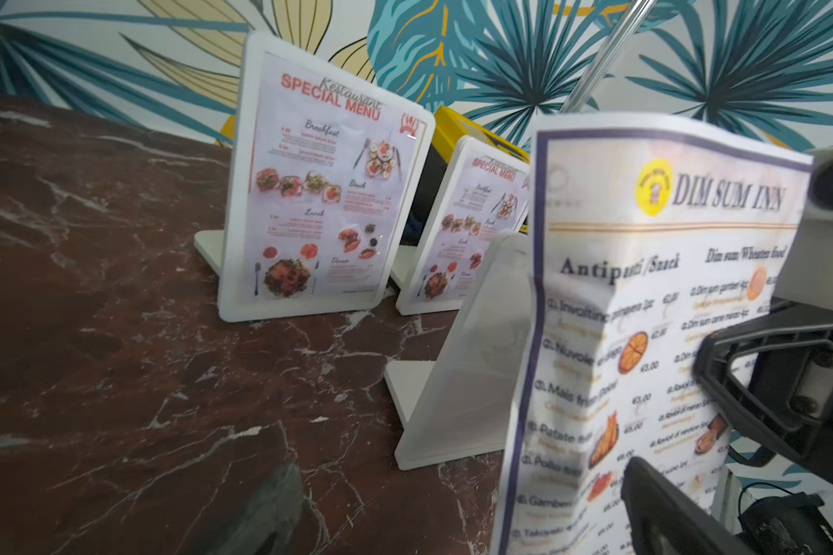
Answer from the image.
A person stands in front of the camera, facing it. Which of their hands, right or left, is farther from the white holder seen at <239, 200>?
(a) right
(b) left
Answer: (b)
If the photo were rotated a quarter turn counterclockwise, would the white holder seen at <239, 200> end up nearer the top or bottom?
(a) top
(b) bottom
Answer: (b)
